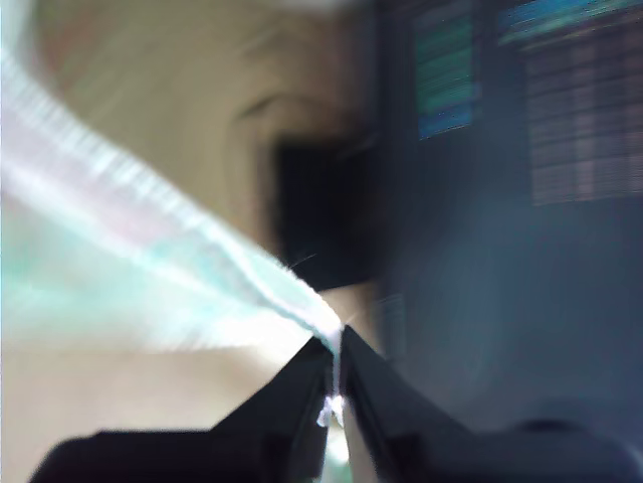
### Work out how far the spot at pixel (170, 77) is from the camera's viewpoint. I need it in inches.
17.8 inches

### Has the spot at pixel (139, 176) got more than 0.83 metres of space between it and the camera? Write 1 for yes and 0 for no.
0

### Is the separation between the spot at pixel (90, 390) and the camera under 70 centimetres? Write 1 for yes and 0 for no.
1

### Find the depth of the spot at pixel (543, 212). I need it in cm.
37.4 centimetres

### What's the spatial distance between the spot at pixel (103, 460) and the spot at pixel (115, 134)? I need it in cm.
41.1 centimetres

